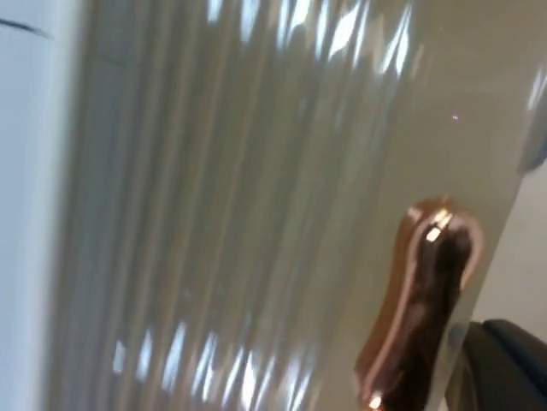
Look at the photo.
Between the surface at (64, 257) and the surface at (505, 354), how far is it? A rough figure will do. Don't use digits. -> thirty-four centimetres
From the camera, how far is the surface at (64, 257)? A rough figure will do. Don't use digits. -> thirty-eight centimetres
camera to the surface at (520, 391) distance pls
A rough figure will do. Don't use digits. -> nine centimetres
